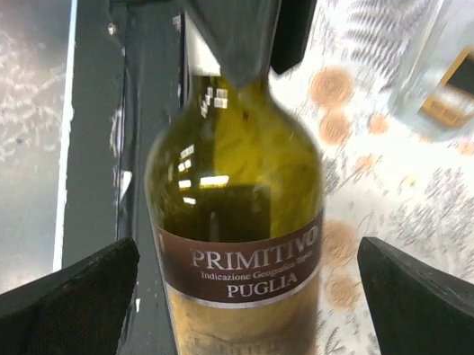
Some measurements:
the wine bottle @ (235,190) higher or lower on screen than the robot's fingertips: higher
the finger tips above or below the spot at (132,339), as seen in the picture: above
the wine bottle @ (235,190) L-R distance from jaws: 0.2 inches left
